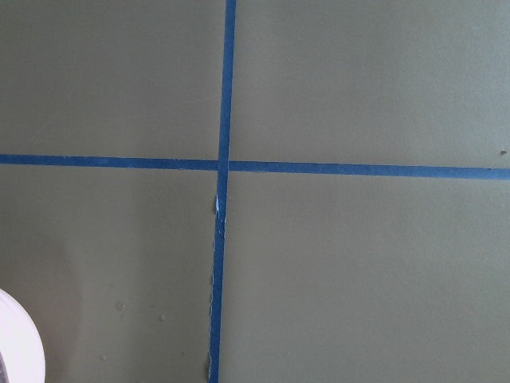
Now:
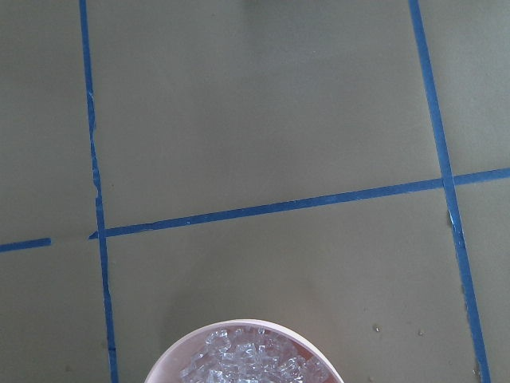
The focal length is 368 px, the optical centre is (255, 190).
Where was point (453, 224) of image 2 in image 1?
[217, 211]
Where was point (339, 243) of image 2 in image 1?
[100, 210]
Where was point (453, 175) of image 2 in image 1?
[229, 159]
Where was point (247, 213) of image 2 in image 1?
[13, 160]
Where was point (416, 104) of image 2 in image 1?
[210, 76]
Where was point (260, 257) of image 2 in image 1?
[17, 211]
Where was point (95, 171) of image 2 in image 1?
out of view
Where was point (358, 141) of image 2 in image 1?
[144, 104]
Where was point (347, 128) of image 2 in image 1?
[135, 87]
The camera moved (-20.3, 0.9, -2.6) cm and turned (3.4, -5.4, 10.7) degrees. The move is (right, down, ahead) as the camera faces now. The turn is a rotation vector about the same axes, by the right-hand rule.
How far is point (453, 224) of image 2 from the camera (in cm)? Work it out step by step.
Match in image 1: (217, 211)
Lens distortion: small
With the camera's turn undone = (217, 211) rotated by (-3.4, 5.4, -10.7) degrees = (258, 236)
Shift in x = 258 - 453 = -195 px
Pixels from centre = 258 - 255 = 3 px
Depth = (focal length * move right - pixels from centre * move ahead) / shift = (368 * (-20.3) - 3 * (-2.6)) / (-195) = (-7470.4 - (-7.8)) / (-195) = -7462.6 / (-195) = 38.3 cm
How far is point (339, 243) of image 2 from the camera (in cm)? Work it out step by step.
Match in image 1: (100, 210)
Lens distortion: small
With the camera's turn undone = (100, 210) rotated by (-3.4, 5.4, -10.7) degrees = (146, 255)
Shift in x = 146 - 339 = -193 px
Pixels from centre = 146 - 255 = -109 px
Depth = (focal length * move right - pixels from centre * move ahead) / shift = (368 * (-20.3) - (-109) * (-2.6)) / (-193) = (-7470.4 - 283.4) / (-193) = -7753.8 / (-193) = 40.2 cm
